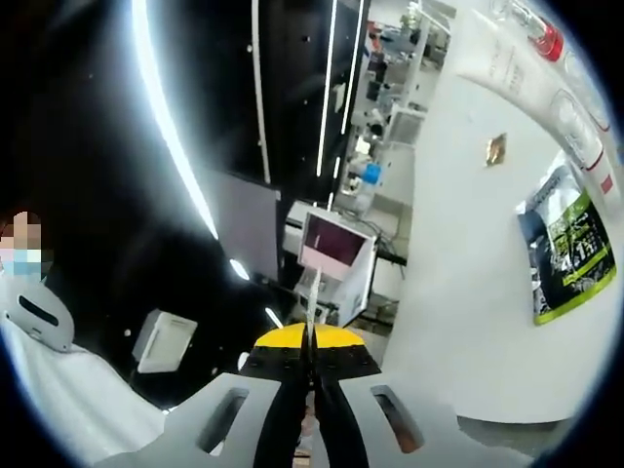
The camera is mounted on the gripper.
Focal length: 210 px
Operator: Estimate the real-world distance between the monitor at (336, 249) and the surface at (327, 113). Answer in feet.
Robot: The distance of the monitor at (336, 249) from the surface at (327, 113) is about 14 ft.
Operator: Which has the larger depth value, the monitor at (336, 249) or the surface at (172, 359)?
Robot: Comparing the monitor at (336, 249) with the surface at (172, 359), the object at greater depth is the surface at (172, 359).
Operator: Camera-to-surface at (244, 285) range in feet?
Robot: The photo places the surface at (244, 285) at a depth of 12 ft.
Operator: What's the distance from my viewpoint to the surface at (269, 167) in feet?
Robot: The distance from the camera to the surface at (269, 167) is 12 ft.
Operator: Pick the farther one: the surface at (286, 136) or the surface at (215, 160).
Robot: Seen from the camera, of the surface at (286, 136) and the surface at (215, 160) the further one is the surface at (286, 136).
Operator: Between the surface at (379, 124) and the surface at (244, 285), how far is it in feet?
Robot: The straight-line distance between the surface at (244, 285) and the surface at (379, 124) is 15 ft.
